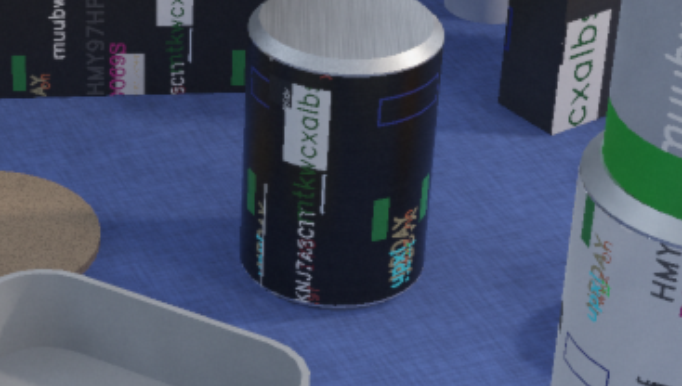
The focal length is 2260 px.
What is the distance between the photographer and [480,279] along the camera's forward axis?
90.6cm

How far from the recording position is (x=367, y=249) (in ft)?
2.833

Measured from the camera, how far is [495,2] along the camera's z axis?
1098 millimetres

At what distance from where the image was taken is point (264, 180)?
860 millimetres
